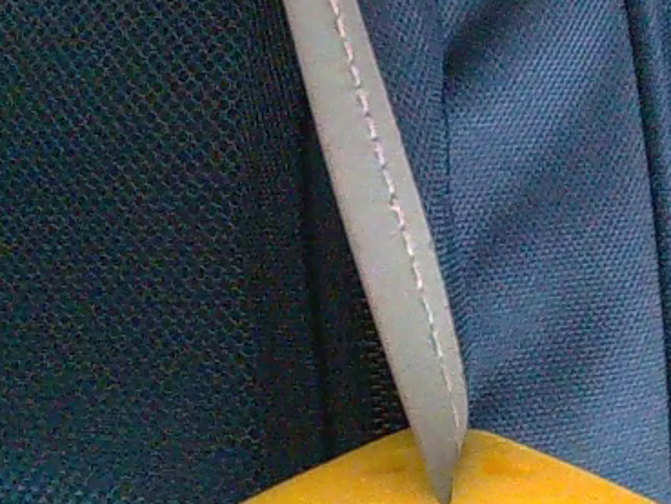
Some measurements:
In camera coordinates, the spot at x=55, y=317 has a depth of 90 mm.
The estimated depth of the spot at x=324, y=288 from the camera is 85 mm.
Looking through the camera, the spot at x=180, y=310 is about 88 mm away.
